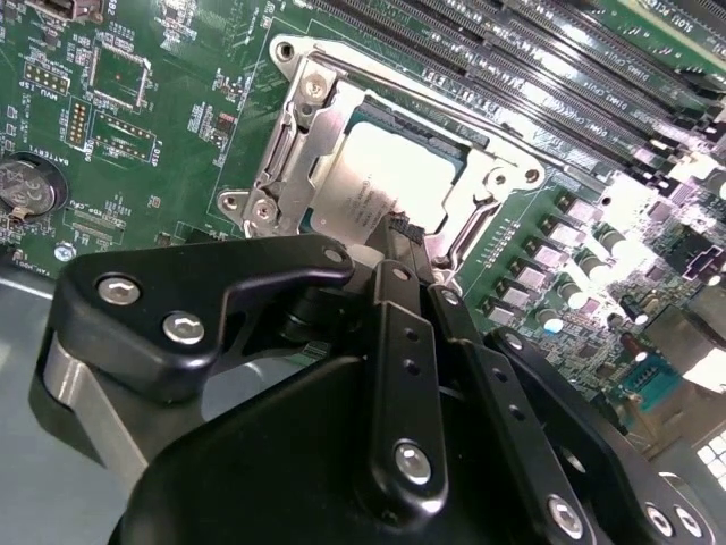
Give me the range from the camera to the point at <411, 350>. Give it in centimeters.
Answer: Approximately 9.1 centimeters
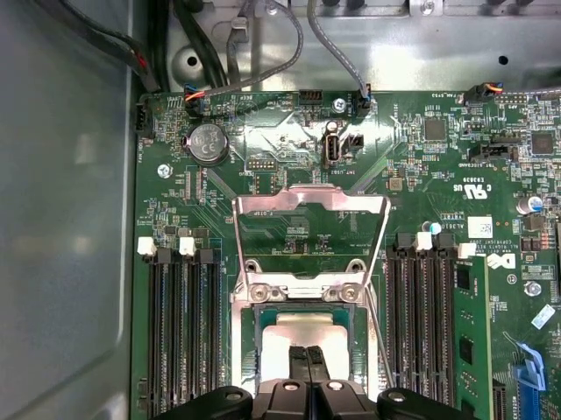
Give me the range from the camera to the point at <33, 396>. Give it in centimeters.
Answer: Approximately 11.4 centimeters
